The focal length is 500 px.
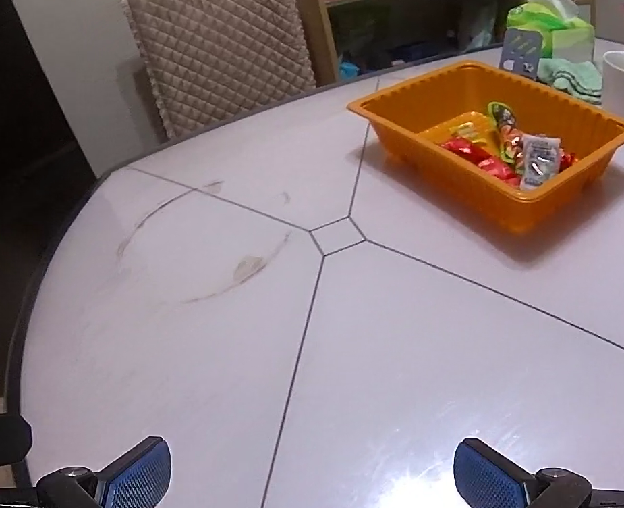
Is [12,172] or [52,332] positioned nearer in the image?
[52,332]

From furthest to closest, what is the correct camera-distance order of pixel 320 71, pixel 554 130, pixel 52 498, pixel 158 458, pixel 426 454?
pixel 320 71 > pixel 554 130 > pixel 426 454 > pixel 158 458 > pixel 52 498

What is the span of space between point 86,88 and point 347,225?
1.258 meters

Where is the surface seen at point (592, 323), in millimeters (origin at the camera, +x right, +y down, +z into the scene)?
(231, 51, 367)

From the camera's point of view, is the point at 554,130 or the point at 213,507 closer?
the point at 213,507

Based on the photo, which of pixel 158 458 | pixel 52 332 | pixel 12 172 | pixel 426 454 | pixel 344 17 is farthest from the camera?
pixel 12 172

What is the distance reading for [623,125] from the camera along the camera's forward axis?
1.520ft

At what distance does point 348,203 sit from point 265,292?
0.477ft

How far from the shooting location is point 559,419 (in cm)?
31.4

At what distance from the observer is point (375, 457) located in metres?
0.327

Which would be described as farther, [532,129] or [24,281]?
[24,281]

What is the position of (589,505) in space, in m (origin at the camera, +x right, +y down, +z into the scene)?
(0.053, 0.045, 0.075)

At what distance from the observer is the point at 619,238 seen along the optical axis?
0.432 metres

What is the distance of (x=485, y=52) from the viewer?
83.6 cm

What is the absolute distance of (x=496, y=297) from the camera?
0.410 m

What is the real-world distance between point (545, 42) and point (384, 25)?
0.936 metres

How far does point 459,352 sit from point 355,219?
0.200 metres

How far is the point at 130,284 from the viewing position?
528mm

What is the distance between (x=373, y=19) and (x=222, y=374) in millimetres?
1444

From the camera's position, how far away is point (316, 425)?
356 millimetres

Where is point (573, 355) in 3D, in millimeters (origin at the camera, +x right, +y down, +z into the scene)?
(204, 73, 350)

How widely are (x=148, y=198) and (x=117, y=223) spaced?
0.182 ft

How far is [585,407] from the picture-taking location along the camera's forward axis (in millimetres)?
316
